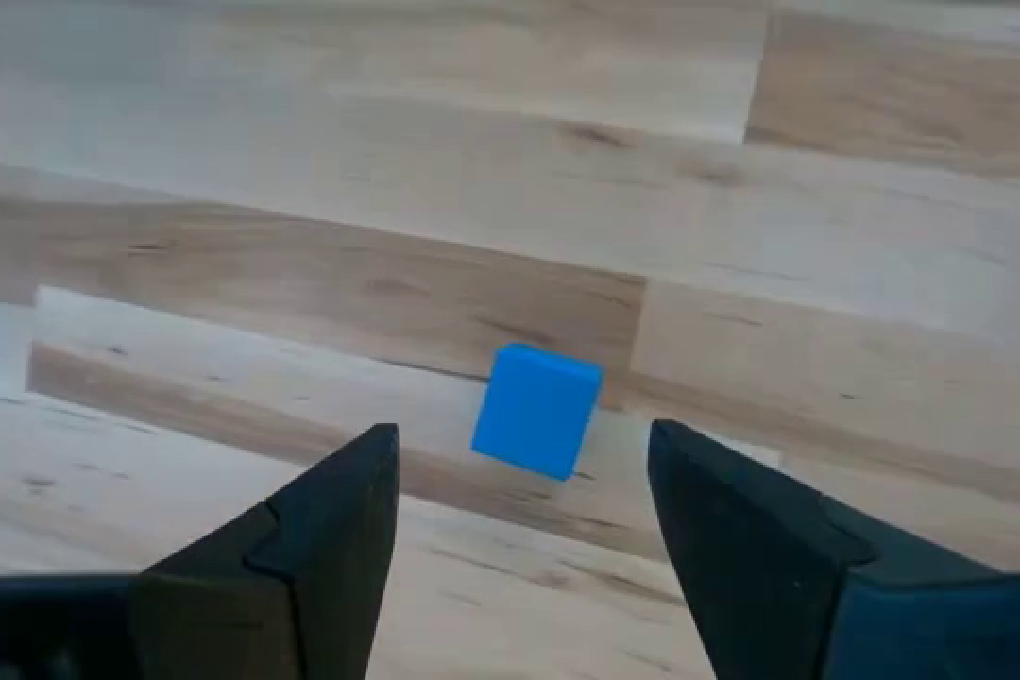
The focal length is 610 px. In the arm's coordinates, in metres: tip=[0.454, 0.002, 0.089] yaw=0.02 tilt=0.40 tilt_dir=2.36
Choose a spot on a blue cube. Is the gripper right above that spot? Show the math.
Blue cube: at (543, 390)
Where the gripper would land: (575, 393)
Offset right in the image ~ -0.009 m
Offset up in the image ~ 0.001 m
Image right, in the arm's axes = (cos(yaw), sin(yaw)) = (cos(0.02), sin(0.02)) = (1.000, 0.020)
Image up, in the arm's axes = (-sin(yaw), cos(yaw)) = (-0.020, 1.000)
Move = offset right * image right + offset up * image up = -0.009 * (1.000, 0.020) + 0.001 * (-0.020, 1.000) = (-0.009, 0.001) m
Target = tip + move = (0.454, 0.002) + (-0.009, 0.001) = (0.445, 0.003) m
Length of the move = sqrt((-0.009)**2 + 0.001**2) = 0.009 m
Lined up (within 0.02 m)? 0.009 < 0.02, so yes
